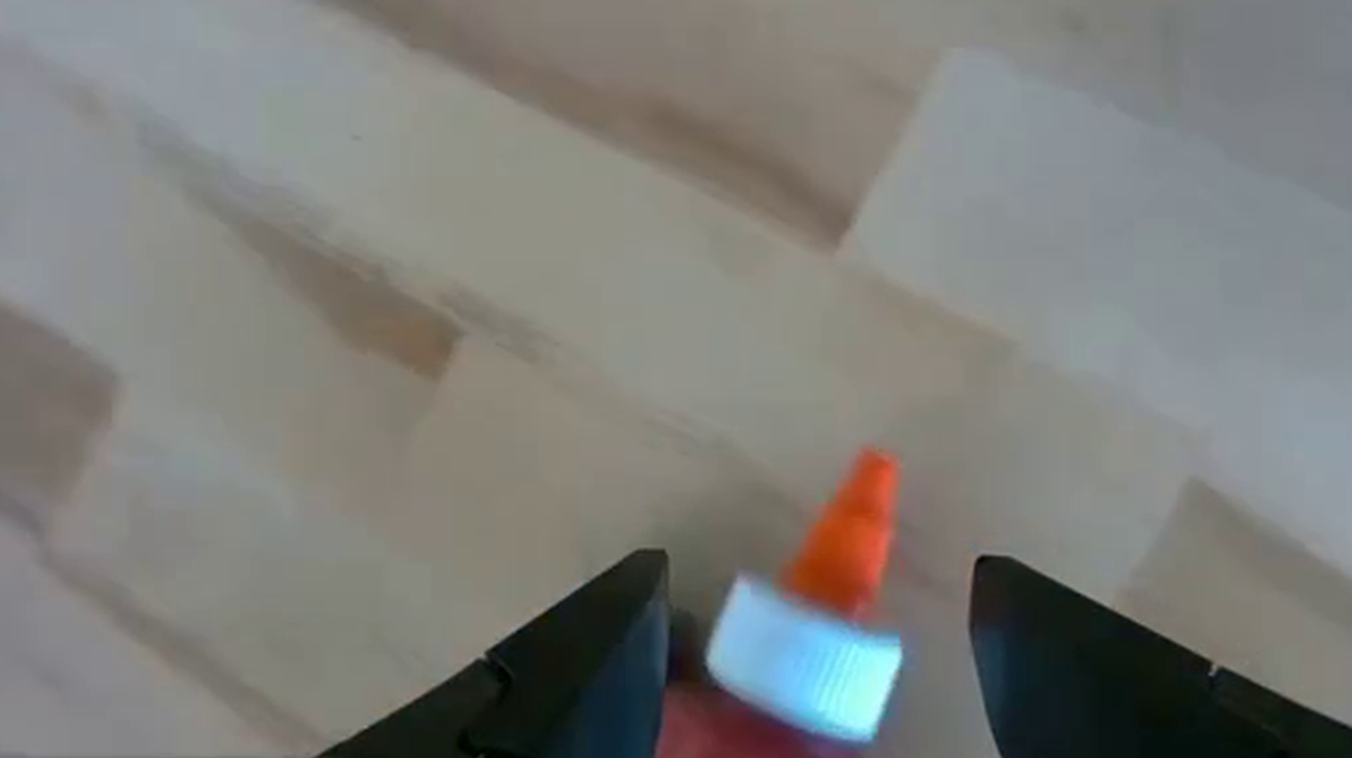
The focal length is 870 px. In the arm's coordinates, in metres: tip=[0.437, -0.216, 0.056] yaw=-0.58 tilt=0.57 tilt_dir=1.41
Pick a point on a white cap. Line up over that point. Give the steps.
White cap: pixel (799, 663)
Spot straight below the gripper: (853, 598)
Gap right in the image ≈ -0.006 m
Gap up in the image ≈ -0.009 m
Image right, in the arm's axes = (cos(yaw), sin(yaw)) = (cos(-0.58), sin(-0.58)) = (0.836, -0.548)
Image up, in the arm's axes = (-sin(yaw), cos(yaw)) = (0.548, 0.836)
Move = gap right × image right + gap up × image up = -0.006 × (0.836, -0.548) + (-0.009) × (0.548, 0.836) = (-0.010, -0.004) m
Goal = tip + move = (0.437, -0.216) + (-0.010, -0.004) = (0.427, -0.220) m
Distance to move = √((-0.010)² + (-0.004)²) = 0.011 m
Lined up before the move (within 0.02 m)? 0.011 < 0.02, so yes
